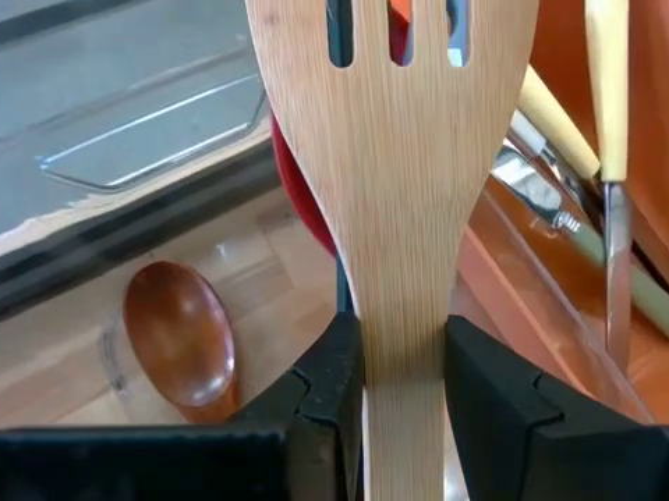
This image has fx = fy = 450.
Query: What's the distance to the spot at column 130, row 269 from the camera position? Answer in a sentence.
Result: It's roughly 22.3 cm from the lens.
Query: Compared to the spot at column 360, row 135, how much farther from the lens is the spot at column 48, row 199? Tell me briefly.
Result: Just about 13.7 cm.
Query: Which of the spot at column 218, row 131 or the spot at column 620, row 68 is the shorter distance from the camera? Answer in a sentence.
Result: The nearer one is the spot at column 620, row 68.
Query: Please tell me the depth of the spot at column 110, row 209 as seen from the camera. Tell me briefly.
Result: Somewhere near 21.4 cm.
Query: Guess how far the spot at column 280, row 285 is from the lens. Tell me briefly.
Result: Around 22.5 cm.
